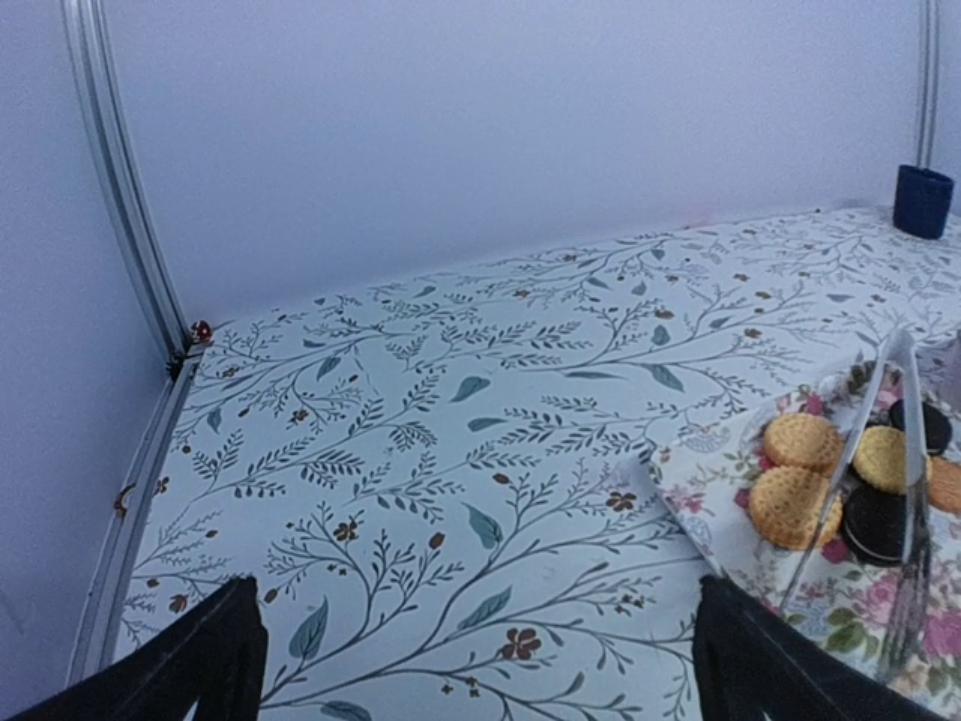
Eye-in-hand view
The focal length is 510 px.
(1) The floral tray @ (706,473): left or right of the hand?
Solution: right
(2) What forward advance puts the fingertips level with the floral tray?
Solution: 0.130 m
